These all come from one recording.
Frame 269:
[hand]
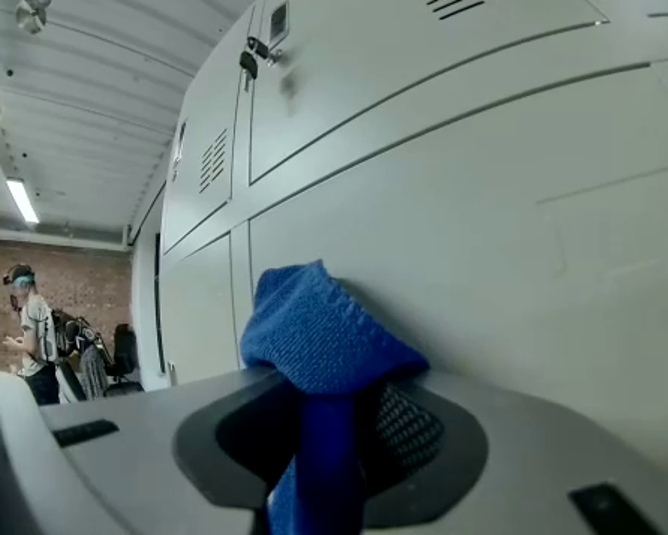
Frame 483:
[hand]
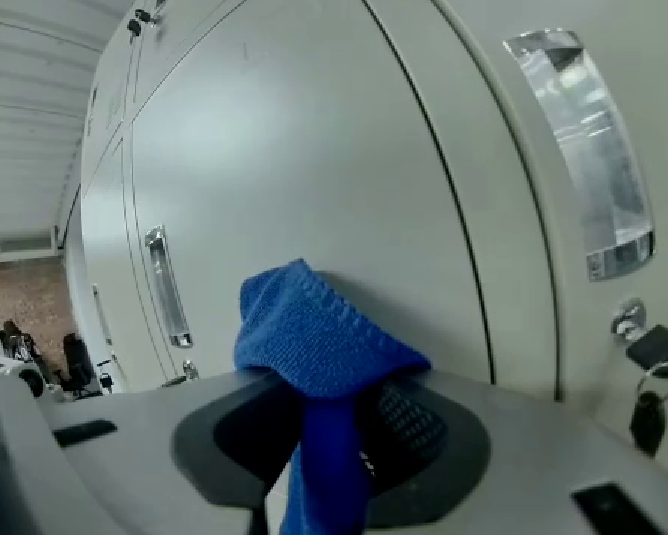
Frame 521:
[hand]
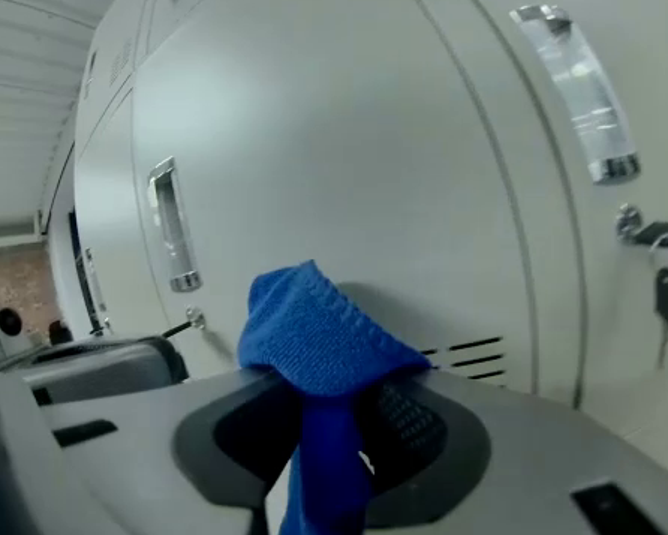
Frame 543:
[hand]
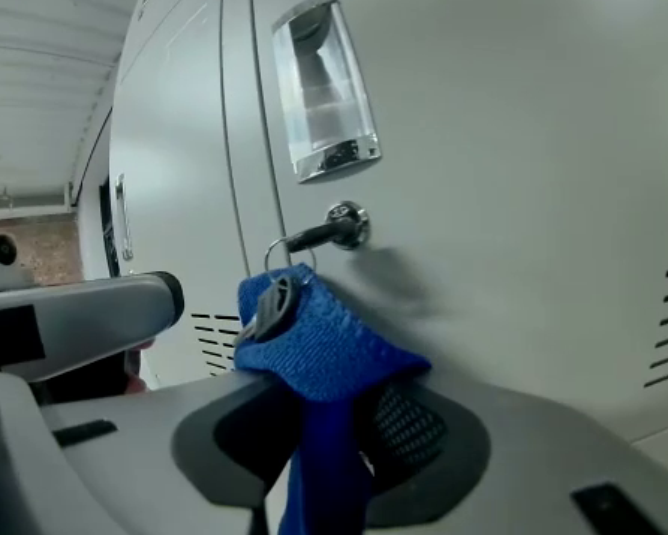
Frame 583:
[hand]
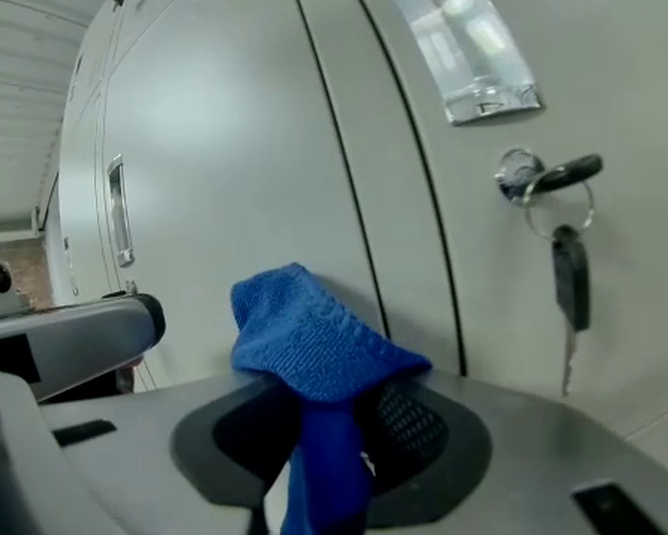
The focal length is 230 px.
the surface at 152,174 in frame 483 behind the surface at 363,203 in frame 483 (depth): 67mm
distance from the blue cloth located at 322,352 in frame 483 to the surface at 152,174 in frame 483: 217mm
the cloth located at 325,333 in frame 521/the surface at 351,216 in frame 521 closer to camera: the cloth located at 325,333 in frame 521
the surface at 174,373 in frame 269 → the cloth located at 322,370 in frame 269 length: 346mm
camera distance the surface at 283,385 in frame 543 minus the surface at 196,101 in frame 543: -46mm
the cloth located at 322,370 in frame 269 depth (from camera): 84mm
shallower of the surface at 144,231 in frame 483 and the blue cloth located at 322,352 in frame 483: the blue cloth located at 322,352 in frame 483
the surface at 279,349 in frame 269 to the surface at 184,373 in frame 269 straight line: 276mm
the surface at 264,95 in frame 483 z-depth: 109mm
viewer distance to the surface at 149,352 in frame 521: 75mm
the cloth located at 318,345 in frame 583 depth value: 82mm
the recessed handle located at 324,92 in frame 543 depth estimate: 88mm
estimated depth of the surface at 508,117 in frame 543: 61mm
